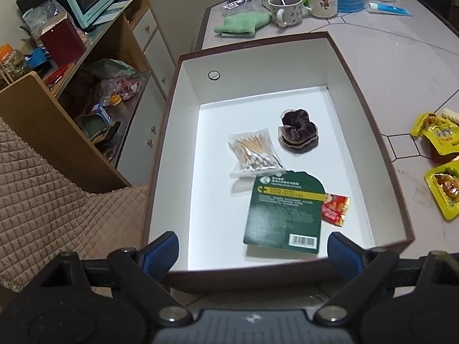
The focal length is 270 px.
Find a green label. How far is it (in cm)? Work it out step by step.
Pixel: (285, 203)
Endpoints: (250, 204), (320, 214)
Span in the image = sqrt((320 - 250)^2 + (214 - 204)^2) = 71 px
True span ≈ 8.7 cm
Distance from the camera = focal length * true span / span in the image = 270 * 8.7 / 71 = 33.1 cm
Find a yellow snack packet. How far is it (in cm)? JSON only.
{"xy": [446, 180], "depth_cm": 32.0}
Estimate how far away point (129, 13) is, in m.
1.104
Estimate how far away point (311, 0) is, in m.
0.599
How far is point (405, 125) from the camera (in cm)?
40.2
